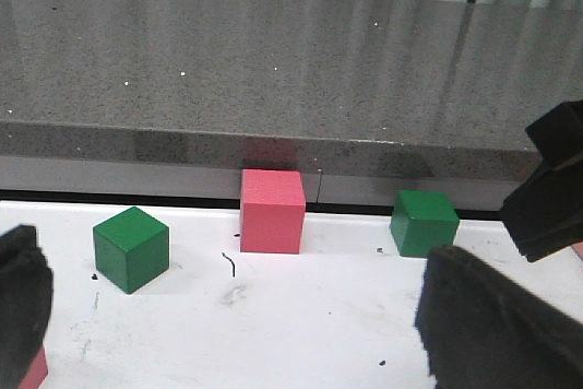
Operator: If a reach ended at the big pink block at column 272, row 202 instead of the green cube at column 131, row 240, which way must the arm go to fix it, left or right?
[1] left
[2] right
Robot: 1
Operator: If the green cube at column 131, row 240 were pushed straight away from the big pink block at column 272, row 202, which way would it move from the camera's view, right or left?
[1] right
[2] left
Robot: 2
